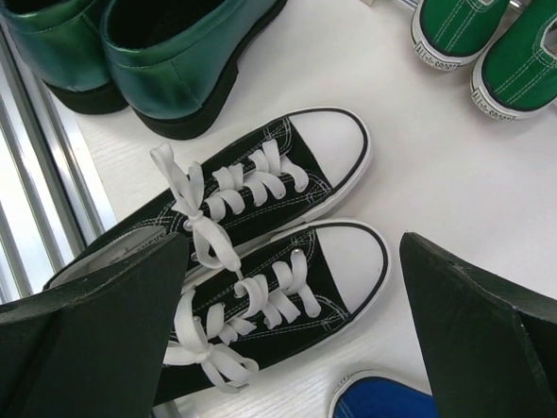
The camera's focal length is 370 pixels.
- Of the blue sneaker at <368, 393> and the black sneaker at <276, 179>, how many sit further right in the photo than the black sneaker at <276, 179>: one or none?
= one
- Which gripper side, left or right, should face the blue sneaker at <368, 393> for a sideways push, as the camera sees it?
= right
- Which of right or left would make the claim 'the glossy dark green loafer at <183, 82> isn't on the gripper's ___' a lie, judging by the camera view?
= left
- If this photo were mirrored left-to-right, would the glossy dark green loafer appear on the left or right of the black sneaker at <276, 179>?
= right
